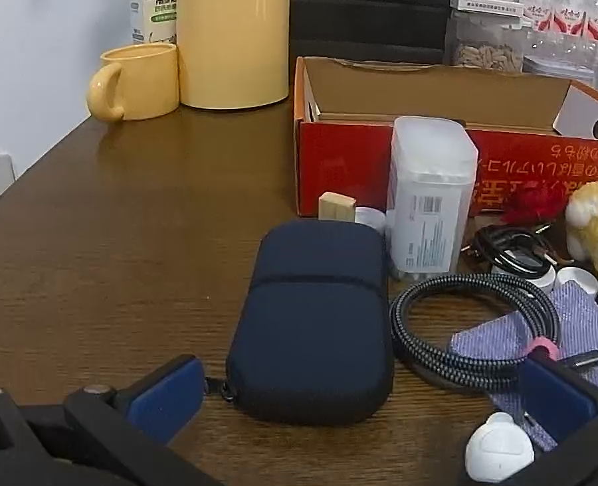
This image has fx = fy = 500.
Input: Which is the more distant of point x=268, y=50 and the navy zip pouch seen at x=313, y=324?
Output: Point x=268, y=50
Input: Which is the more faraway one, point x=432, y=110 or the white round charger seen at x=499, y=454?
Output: Point x=432, y=110
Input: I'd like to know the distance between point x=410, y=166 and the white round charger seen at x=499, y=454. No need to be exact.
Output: 15cm
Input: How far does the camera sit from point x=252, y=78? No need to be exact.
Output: 56cm
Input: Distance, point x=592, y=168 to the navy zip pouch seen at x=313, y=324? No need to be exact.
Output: 25cm
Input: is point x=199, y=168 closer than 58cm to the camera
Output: Yes
